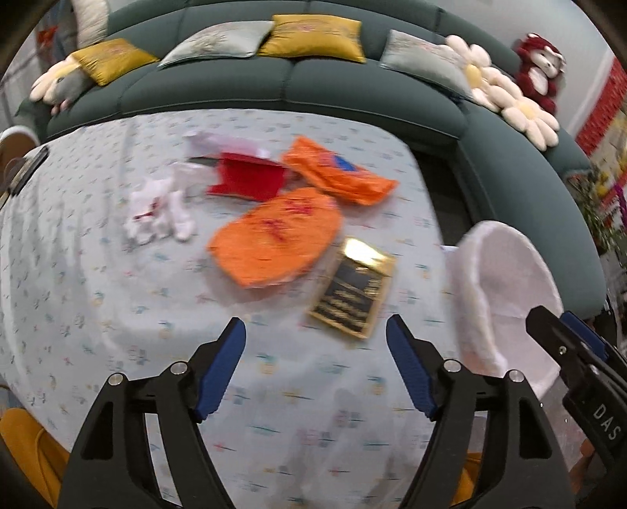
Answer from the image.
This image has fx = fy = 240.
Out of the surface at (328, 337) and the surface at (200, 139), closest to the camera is the surface at (328, 337).
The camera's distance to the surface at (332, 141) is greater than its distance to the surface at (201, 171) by 11.2 cm.
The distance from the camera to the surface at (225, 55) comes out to 65.1 cm.
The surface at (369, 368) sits 19.3 cm from the camera.
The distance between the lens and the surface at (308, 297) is 22.1 cm.
